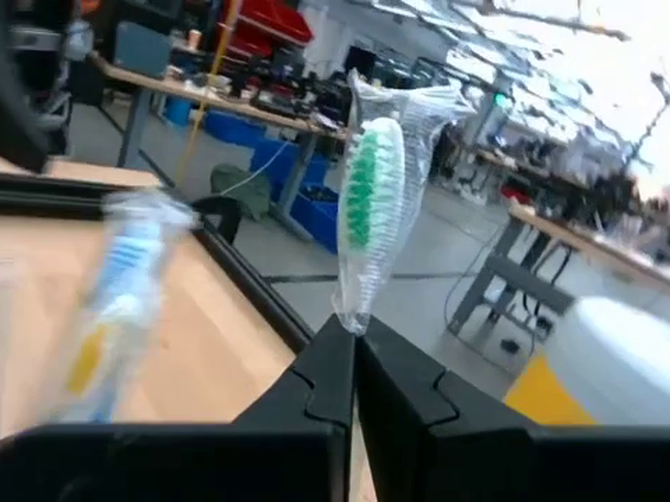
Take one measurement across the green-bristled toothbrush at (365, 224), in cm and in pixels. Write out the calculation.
True size ≈ 1.3 cm
Edges: (338, 223), (399, 226)
Size in the image = √((399 - 338)² + (226 - 223)²) = 61 px
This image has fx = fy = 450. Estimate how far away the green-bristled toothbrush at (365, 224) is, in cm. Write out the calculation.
Distance from the camera = focal length × true size / size in the image = 450 × 1.3 / 61 = 9.6 cm
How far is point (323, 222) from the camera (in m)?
3.159
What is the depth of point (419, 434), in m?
0.059
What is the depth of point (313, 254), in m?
2.999
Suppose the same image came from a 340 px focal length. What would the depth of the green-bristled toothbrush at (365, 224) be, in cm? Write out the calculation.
Distance from the camera = focal length × true size / size in the image = 340 × 1.3 / 61 = 7.2 cm
